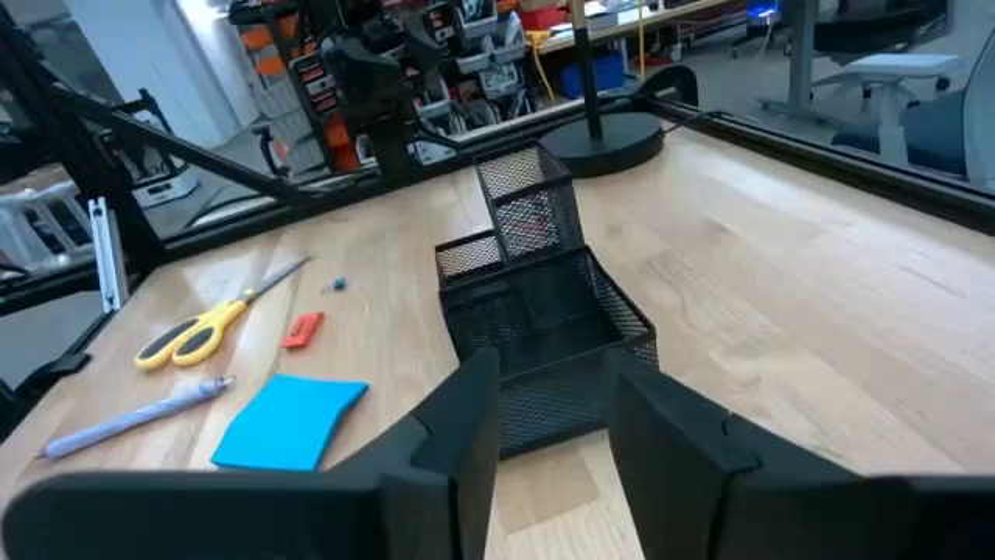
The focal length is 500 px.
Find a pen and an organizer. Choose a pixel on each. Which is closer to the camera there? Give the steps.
Pen: at (212, 388), depth ≈ 37.9 cm
Organizer: at (548, 310), depth ≈ 34.4 cm
Compare the depths: 34.4 < 37.9
Closer: organizer
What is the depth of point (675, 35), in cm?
419.1
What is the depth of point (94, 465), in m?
0.34
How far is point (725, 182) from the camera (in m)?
0.47
